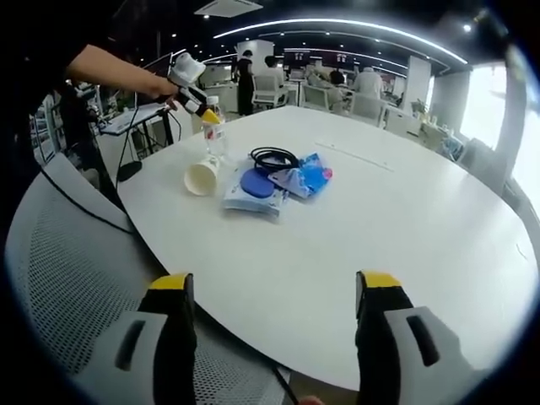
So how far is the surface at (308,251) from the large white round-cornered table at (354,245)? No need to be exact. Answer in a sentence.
The distance is about 8cm.

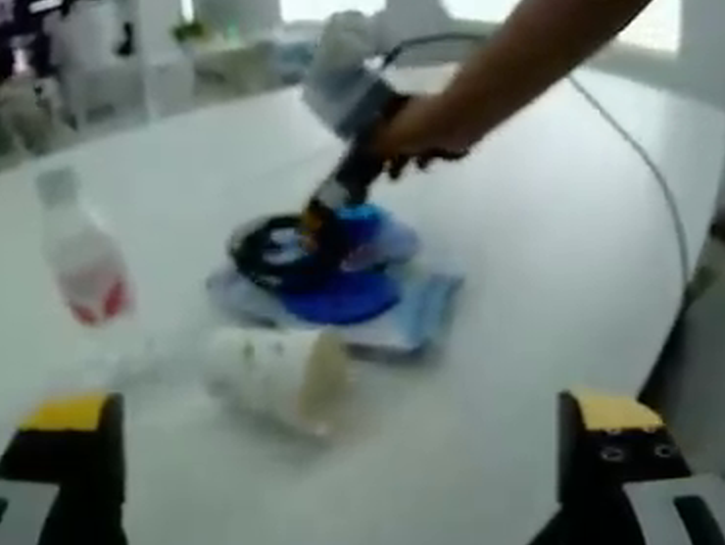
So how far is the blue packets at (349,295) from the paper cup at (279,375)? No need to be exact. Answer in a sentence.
The distance is about 14cm.

